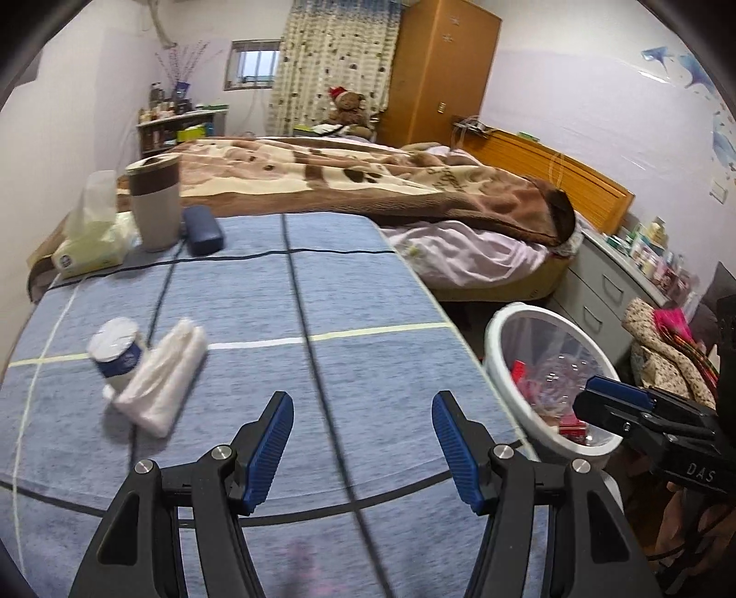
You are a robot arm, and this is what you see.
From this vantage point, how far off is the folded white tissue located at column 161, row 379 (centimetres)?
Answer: Roughly 17.1 cm.
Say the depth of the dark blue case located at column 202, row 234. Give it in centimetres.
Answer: 33.4 cm or so.
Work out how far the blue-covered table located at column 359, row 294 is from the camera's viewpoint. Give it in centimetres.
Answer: It's 32.1 cm away.
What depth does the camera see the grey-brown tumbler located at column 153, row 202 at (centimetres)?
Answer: Roughly 27.9 cm.
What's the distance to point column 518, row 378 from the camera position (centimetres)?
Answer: Point column 518, row 378 sits about 34.7 cm away.
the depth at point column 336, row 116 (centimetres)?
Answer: The depth is 203.6 cm.
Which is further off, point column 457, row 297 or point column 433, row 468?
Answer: The more distant is point column 457, row 297.
